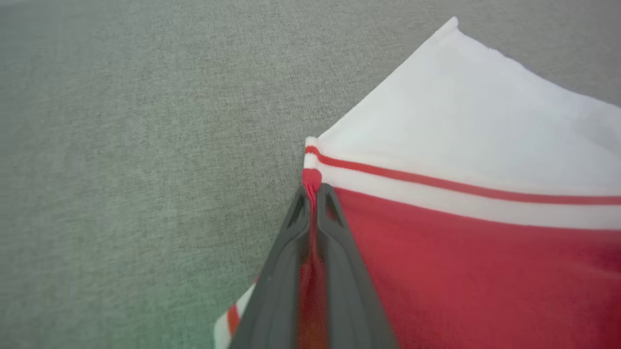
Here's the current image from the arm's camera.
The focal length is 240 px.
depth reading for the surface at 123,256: 0.079 m
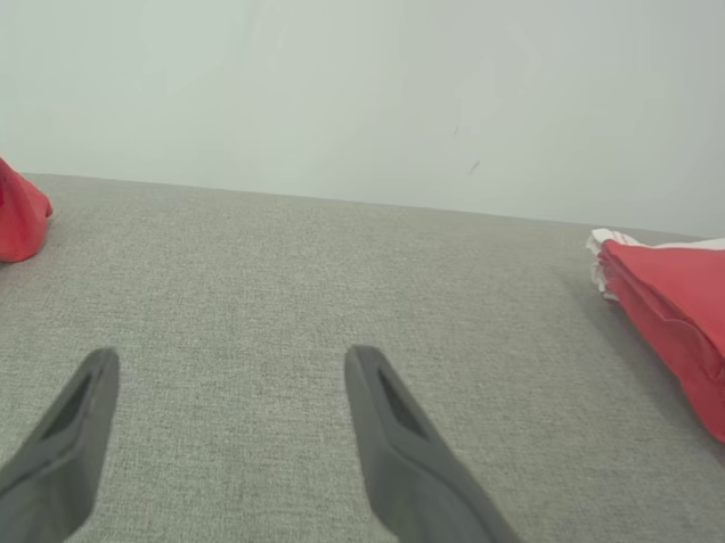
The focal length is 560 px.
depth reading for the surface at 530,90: 0.676 m
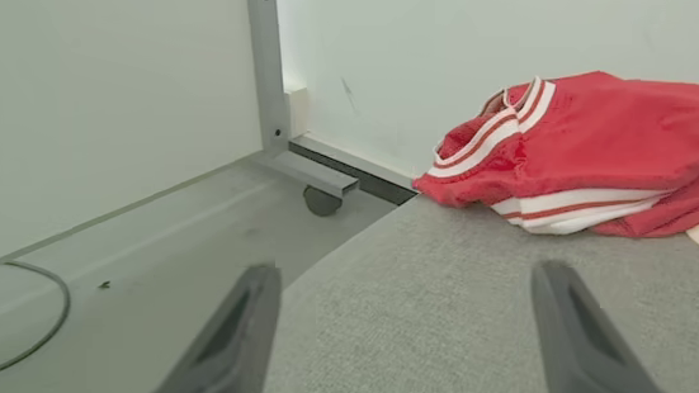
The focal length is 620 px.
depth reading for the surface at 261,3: 0.997 m
